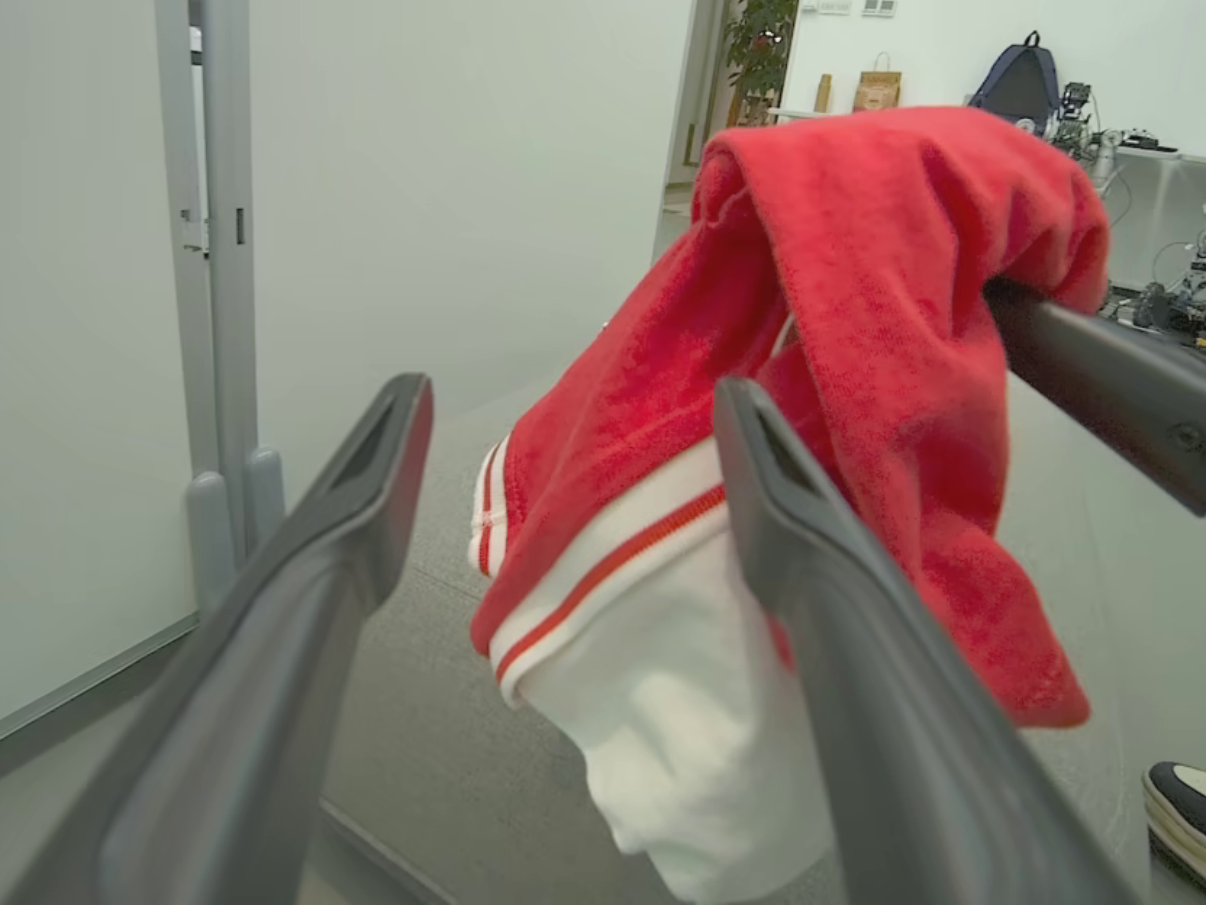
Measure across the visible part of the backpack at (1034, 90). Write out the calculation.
Actual size ≈ 34.8 cm
Endpoints: (994, 63), (1059, 107)
Size in the image = √((1059 - 994)² + (107 - 63)²) = 78 px
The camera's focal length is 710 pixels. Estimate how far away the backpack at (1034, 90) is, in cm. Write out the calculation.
Distance from the camera = focal length × actual size / size in the image = 710 × 34.8 / 78 = 316.8 cm
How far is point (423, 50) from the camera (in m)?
0.799
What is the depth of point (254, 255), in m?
0.706
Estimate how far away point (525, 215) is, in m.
1.062
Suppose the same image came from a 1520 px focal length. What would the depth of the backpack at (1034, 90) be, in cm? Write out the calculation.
Distance from the camera = focal length × actual size / size in the image = 1520 × 34.8 / 78 = 678.2 cm
